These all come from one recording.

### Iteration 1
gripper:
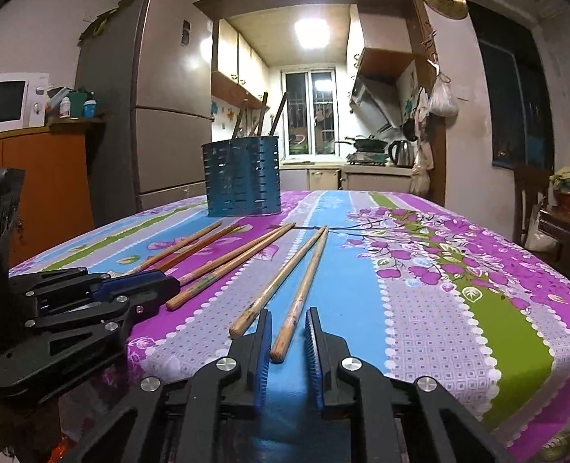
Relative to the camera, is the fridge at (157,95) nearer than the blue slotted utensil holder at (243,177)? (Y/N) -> N
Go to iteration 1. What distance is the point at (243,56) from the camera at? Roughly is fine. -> 2199 millimeters
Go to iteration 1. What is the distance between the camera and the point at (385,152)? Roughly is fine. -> 2092 millimeters

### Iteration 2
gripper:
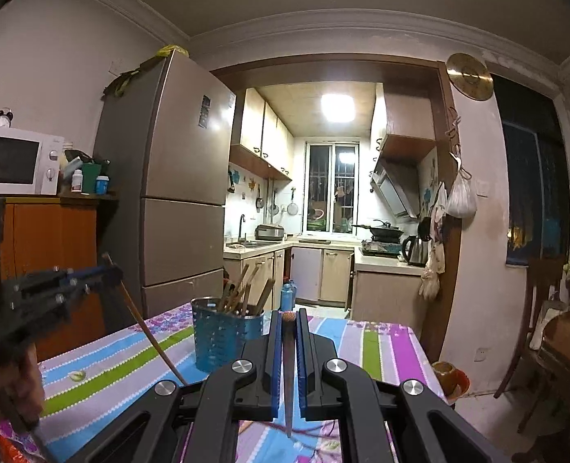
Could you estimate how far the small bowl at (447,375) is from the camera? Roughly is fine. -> 919 millimeters
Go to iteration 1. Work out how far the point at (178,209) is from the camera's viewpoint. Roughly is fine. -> 572 millimeters
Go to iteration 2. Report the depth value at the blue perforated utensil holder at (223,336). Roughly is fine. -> 412 millimeters

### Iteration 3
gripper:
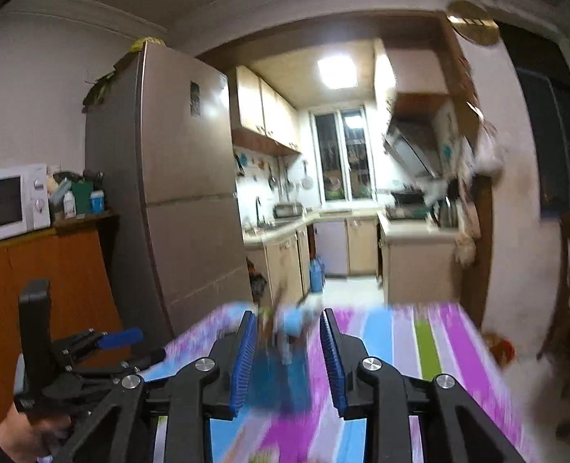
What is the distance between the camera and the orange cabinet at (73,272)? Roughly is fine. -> 670 millimeters
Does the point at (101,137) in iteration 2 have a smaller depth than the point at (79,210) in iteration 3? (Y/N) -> N

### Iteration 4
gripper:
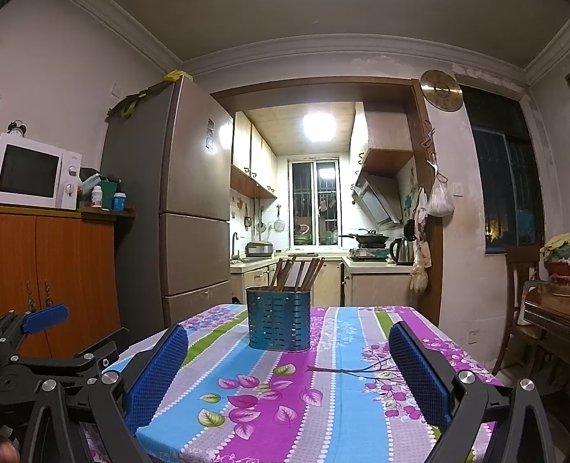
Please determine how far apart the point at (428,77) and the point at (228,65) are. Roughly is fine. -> 1546 millimeters
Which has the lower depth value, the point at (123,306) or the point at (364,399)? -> the point at (364,399)
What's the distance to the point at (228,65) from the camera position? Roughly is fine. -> 1695 millimeters
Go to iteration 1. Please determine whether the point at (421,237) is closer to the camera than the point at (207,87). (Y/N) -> Y
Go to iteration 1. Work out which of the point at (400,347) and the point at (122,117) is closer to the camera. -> the point at (400,347)
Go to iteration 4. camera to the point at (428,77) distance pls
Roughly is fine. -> 1370 millimeters
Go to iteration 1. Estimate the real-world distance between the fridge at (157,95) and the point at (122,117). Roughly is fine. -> 175 millimeters
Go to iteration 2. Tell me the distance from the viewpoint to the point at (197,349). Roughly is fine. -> 438 millimeters
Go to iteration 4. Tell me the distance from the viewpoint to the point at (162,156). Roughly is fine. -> 995 millimeters
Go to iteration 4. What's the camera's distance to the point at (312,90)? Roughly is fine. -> 1644 millimeters
